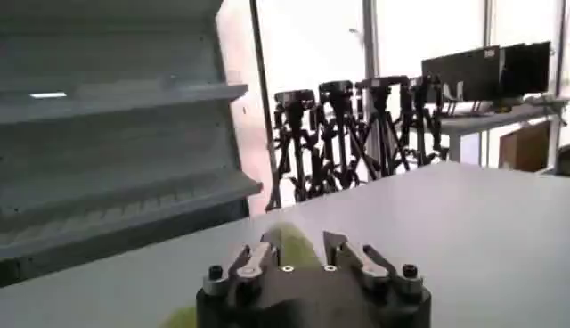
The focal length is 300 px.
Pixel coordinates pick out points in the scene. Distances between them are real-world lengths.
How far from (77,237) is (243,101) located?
932 mm

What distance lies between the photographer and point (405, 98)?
143.0cm

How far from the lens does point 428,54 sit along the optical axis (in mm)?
2211

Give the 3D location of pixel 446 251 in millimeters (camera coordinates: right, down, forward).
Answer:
(231, 121, 420)

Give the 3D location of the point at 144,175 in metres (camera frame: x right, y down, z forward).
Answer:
(-0.604, 0.032, 1.254)

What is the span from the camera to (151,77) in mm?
1249

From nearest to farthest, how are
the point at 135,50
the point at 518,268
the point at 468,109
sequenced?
the point at 518,268 → the point at 135,50 → the point at 468,109

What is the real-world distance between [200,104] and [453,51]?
6.874 feet

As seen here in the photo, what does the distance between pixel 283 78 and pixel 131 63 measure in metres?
0.81

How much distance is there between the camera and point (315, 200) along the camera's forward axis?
26.93 inches

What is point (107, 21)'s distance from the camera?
1118mm

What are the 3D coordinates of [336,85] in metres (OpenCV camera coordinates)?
(0.235, -0.387, 1.378)

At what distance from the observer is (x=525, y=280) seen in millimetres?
344

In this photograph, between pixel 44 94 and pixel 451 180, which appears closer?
pixel 451 180

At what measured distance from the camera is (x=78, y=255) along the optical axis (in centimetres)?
114.8

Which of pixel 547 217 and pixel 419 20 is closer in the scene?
pixel 547 217

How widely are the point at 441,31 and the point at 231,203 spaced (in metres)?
2.07

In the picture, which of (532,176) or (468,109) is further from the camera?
(468,109)

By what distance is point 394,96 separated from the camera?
6.663ft

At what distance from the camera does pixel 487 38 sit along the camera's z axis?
242.3 centimetres

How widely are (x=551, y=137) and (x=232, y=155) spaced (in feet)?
9.30

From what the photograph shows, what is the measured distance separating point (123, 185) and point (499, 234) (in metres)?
1.27

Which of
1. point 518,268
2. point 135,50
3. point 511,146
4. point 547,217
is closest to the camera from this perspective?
point 518,268
